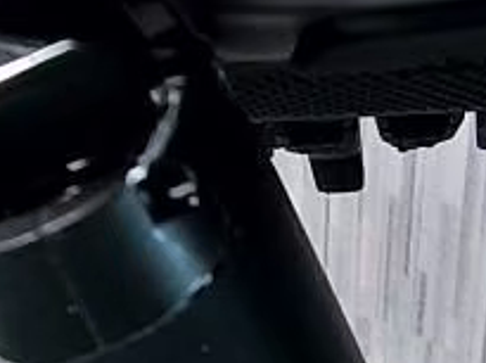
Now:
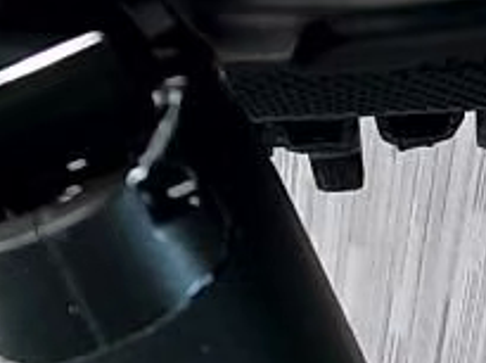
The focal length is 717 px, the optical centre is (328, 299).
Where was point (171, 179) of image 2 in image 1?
on the gripper
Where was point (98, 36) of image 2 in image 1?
on the gripper
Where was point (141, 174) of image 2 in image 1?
on the gripper
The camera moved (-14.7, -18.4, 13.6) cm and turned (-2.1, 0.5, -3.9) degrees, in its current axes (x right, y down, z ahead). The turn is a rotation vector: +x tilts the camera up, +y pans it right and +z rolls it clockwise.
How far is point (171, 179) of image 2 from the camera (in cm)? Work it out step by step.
In image 1: it moves with the camera, so can't triangulate
Depth ≈ 6.6 cm
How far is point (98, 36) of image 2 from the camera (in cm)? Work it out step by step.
In image 1: it moves with the camera, so can't triangulate
Depth ≈ 6.6 cm
